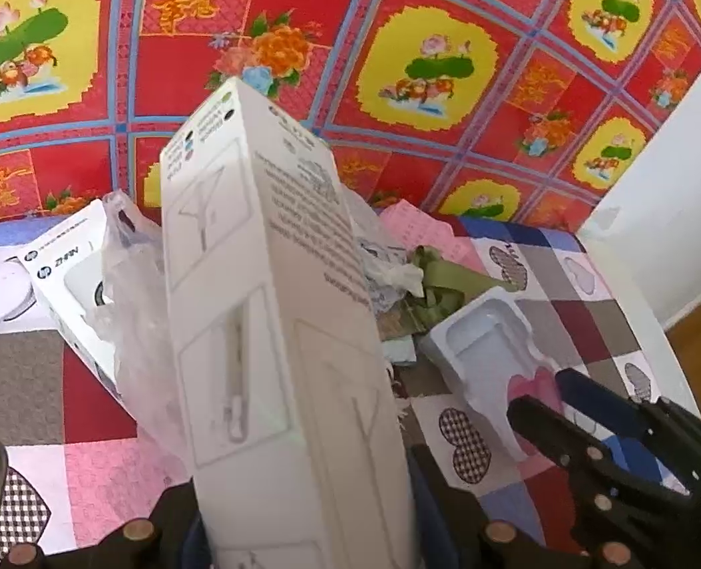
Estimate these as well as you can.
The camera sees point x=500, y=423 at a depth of 26.1 cm.
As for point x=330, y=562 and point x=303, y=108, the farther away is point x=303, y=108.
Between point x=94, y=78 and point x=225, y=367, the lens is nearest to point x=225, y=367.
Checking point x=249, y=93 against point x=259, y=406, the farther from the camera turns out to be point x=249, y=93.
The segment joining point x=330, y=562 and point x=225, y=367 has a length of 4.2 cm.
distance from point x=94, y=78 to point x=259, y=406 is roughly 25.6 cm
